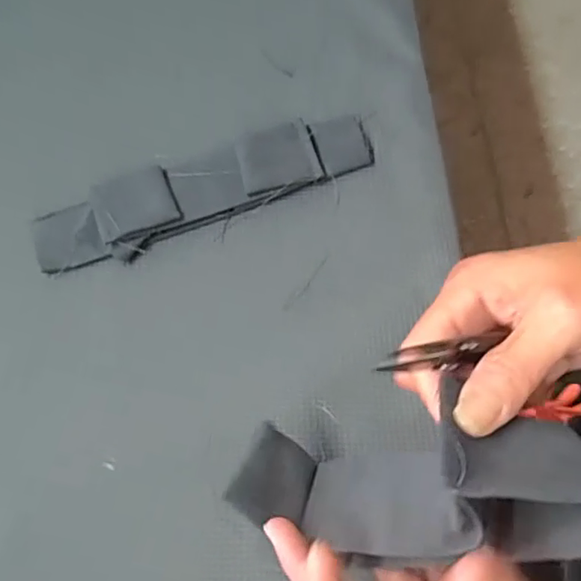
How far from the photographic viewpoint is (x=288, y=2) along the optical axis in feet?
1.41

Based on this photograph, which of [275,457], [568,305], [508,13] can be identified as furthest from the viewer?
[508,13]

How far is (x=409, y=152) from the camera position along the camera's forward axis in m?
0.39

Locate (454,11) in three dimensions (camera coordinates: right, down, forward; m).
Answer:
(0.429, -0.728, 1.480)

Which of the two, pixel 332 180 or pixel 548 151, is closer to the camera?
pixel 332 180

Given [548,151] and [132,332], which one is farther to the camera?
[548,151]

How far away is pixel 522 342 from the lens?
19.7 centimetres

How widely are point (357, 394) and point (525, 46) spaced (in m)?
1.38

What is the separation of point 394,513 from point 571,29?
1534 mm

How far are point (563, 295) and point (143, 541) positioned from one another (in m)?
0.27

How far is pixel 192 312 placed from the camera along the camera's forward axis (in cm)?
38.2

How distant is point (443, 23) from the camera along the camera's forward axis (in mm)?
1478

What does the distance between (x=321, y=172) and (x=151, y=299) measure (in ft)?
0.47

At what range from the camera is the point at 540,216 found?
1.31 metres

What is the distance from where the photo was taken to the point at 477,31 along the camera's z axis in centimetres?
144.5

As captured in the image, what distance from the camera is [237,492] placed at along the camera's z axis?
25.5 centimetres

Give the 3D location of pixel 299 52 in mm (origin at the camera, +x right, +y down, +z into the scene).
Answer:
(6, -177, 423)

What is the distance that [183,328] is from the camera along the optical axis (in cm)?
38.2

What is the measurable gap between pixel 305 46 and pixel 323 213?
0.456ft

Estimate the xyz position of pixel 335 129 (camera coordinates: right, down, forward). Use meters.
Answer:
(0.031, -0.111, 0.392)

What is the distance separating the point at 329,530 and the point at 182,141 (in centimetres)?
52.8

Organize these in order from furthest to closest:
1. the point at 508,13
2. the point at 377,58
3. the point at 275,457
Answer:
the point at 508,13, the point at 377,58, the point at 275,457

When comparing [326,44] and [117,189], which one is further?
[326,44]
